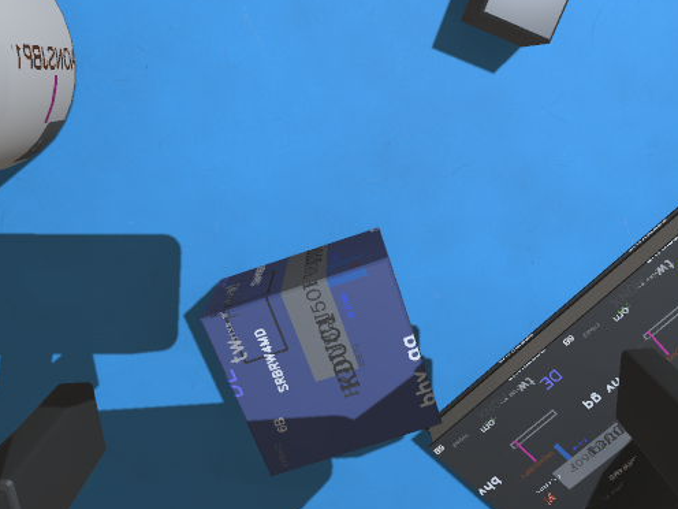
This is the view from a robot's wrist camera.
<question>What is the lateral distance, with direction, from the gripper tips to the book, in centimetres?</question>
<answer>11.1 cm to the right</answer>
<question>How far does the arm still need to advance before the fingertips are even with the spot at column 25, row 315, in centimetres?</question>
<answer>roughly 10.2 cm</answer>
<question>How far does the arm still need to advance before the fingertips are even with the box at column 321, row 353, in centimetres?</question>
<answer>roughly 6.4 cm</answer>
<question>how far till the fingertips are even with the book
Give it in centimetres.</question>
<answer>roughly 8.9 cm</answer>
